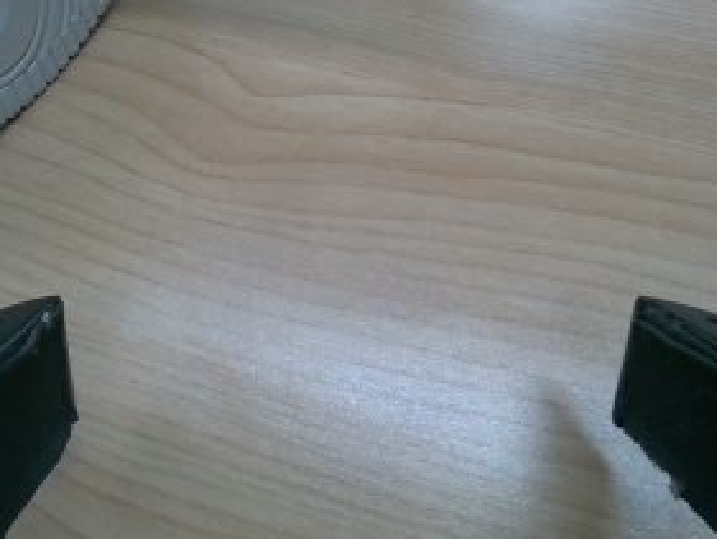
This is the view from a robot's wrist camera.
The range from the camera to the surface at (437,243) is 128 millimetres.
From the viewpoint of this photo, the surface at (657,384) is 84 millimetres away.
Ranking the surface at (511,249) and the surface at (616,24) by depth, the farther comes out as the surface at (616,24).
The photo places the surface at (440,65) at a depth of 154 millimetres.
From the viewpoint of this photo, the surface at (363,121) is 144 millimetres away.
